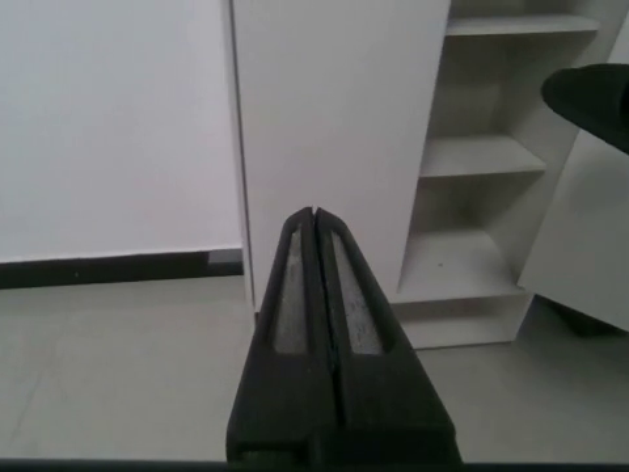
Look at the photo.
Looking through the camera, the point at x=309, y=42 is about 16 in away.
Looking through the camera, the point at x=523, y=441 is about 23 in away.
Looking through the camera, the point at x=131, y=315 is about 28 in away.
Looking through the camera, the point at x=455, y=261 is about 26 in away.
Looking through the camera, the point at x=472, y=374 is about 26 in away.
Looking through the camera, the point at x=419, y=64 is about 17 in away.
